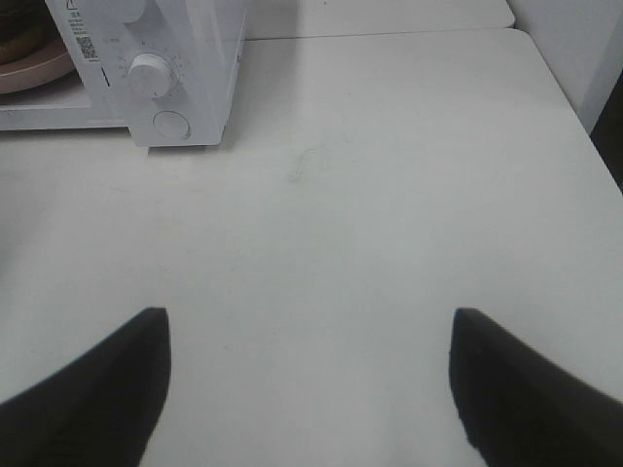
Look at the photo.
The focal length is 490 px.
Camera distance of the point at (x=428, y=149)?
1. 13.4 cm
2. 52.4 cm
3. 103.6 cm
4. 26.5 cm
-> 2
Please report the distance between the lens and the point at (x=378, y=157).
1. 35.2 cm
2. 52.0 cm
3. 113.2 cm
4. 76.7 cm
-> 2
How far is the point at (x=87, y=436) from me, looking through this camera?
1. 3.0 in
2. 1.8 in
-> 1
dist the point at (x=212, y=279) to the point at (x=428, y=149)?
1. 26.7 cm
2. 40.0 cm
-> 1
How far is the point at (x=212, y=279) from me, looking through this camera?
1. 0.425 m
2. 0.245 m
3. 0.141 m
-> 1
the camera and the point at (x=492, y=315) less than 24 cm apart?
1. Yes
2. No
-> 2
